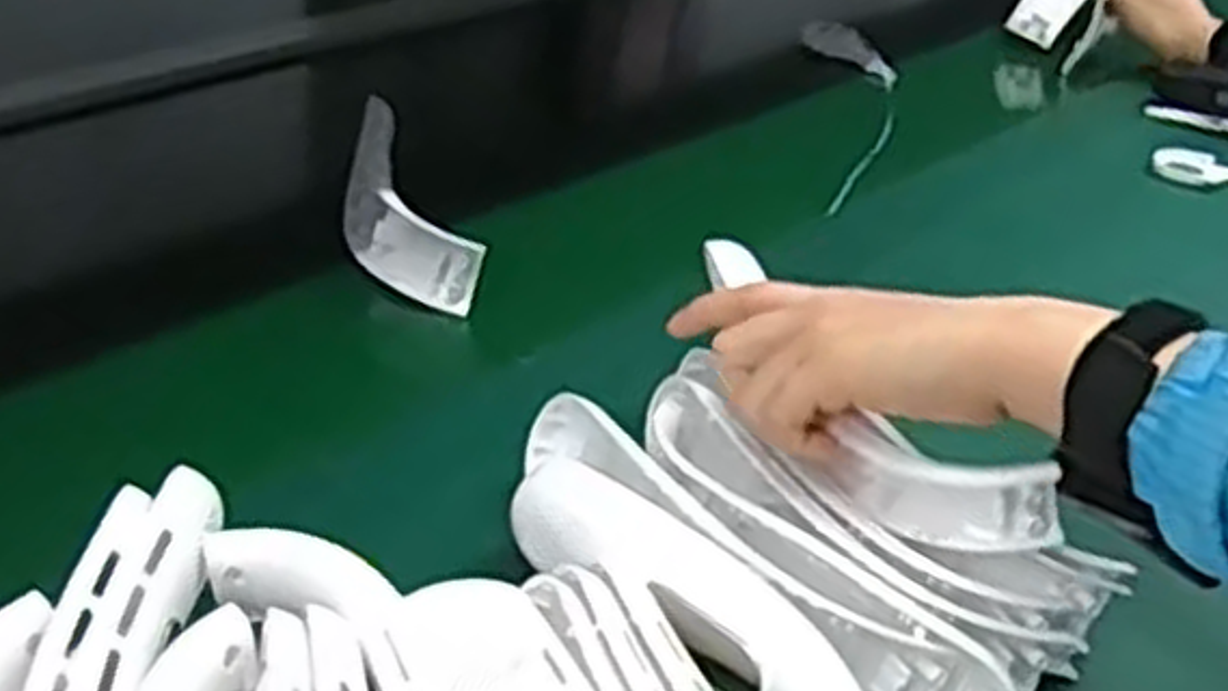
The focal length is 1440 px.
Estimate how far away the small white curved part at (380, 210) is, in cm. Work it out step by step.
Endpoints: (355, 145), (468, 315)
Physical span ≈ 11.6 cm
Apparent span = √((468 - 355)² + (315 - 145)²) = 204 px
Depth = focal length · physical span / apparent span = 1440 · 11.6 / 204 = 81.9 cm
